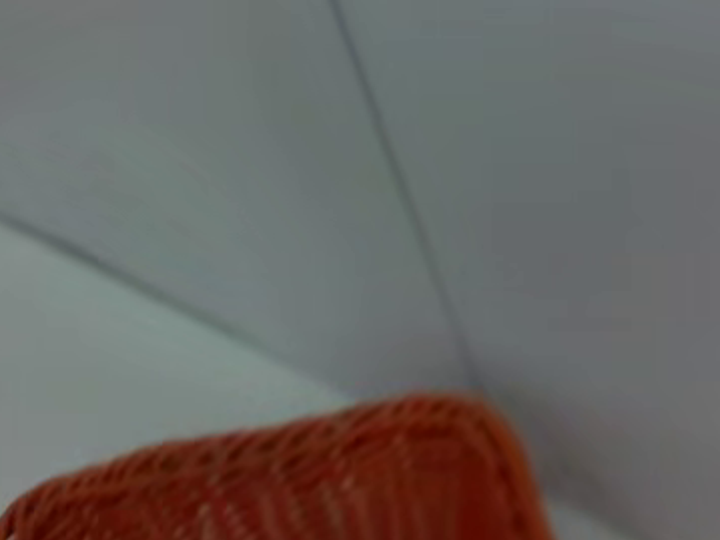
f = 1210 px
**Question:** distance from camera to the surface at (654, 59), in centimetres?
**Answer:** 30.1 cm

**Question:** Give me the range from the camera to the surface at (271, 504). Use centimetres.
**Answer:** 46.2 cm

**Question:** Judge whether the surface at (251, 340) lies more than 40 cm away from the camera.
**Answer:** yes

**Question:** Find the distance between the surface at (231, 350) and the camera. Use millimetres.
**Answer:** 650 mm

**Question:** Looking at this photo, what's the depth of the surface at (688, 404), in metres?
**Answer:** 0.395 m

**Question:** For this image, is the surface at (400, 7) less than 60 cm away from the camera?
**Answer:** yes

